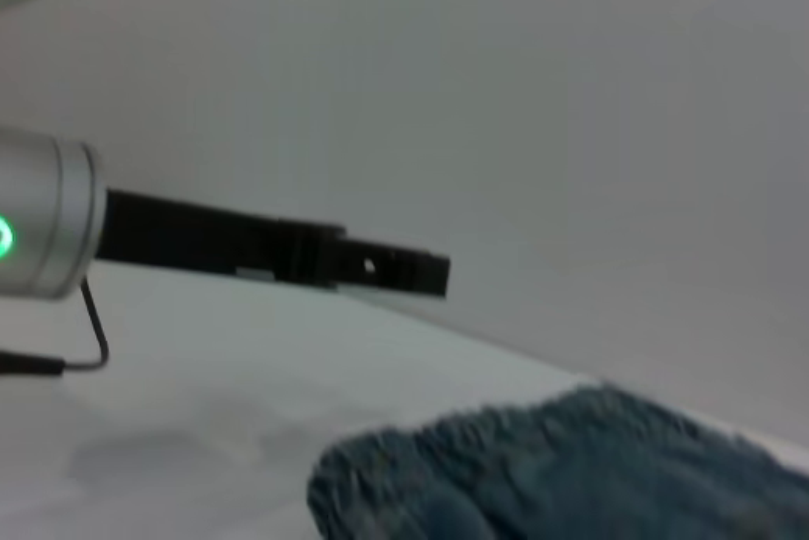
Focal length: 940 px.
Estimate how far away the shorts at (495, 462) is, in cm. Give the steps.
Real size ≈ 20.4 cm
Opposite edges: (316, 462), (780, 462)
Size in the image = 780 − 316 = 464 px
Depth = focal length × real size ÷ size in the image = 940 × 20.4 ÷ 464 = 41.3 cm
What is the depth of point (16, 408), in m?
0.453
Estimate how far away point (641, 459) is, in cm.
41.4
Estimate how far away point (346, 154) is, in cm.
66.1
